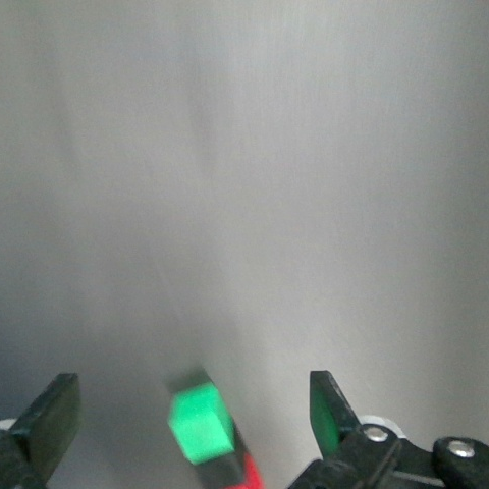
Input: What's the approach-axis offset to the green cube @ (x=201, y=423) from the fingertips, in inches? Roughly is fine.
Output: Approximately 4 in
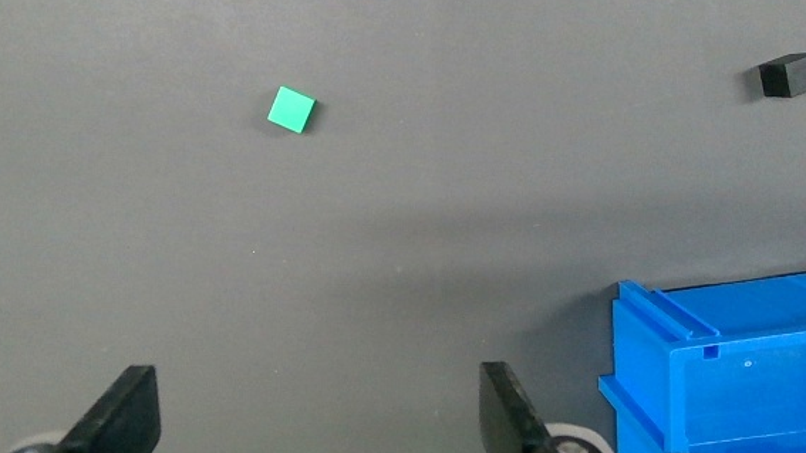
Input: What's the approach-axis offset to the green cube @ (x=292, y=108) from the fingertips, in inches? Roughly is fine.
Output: Approximately 15 in
